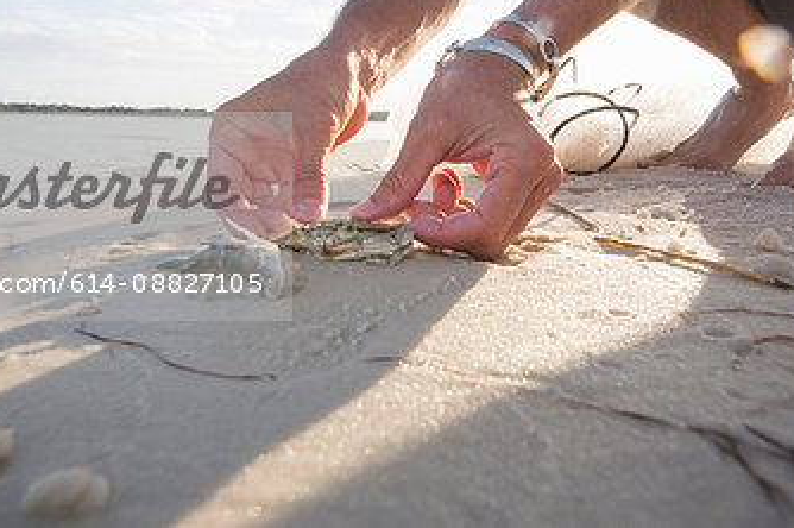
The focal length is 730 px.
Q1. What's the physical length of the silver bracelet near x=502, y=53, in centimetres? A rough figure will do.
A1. 6 cm

